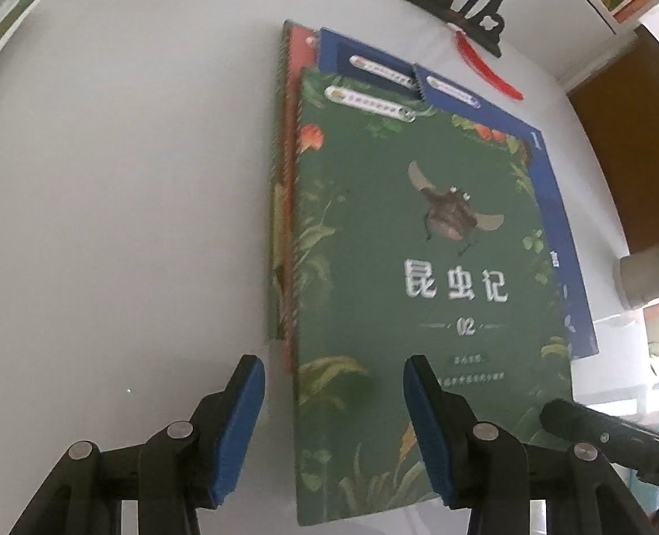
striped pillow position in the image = no striped pillow in view
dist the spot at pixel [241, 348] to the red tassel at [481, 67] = 384mm
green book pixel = [421, 235]
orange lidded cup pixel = not in the image
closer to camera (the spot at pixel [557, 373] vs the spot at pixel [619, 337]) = the spot at pixel [557, 373]
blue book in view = yes
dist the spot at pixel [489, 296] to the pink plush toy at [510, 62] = no pink plush toy in view
